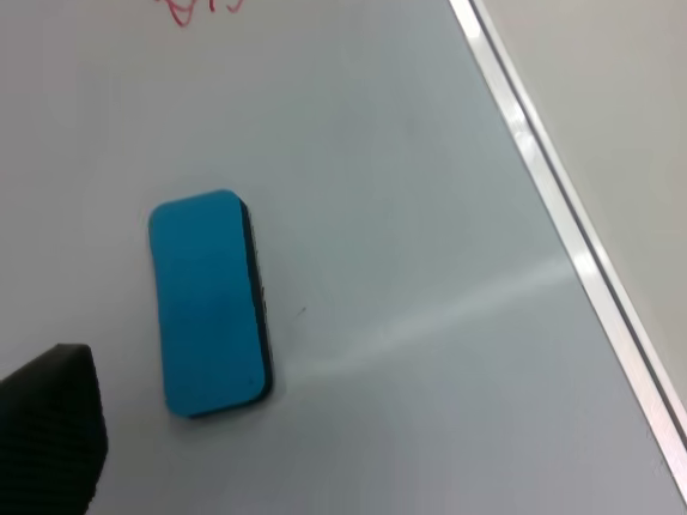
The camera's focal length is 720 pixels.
1. How far forward along the gripper's pointing direction does the eraser at [210, 301] sit relative to the gripper's fingertips? I need it in cm. Return JSON.
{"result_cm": 24.8}
2. What's the horizontal offset of the eraser at [210, 301] from the tool tip in this view? I need it in cm. Return JSON. Use signs: + is left.
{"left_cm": 9.6}
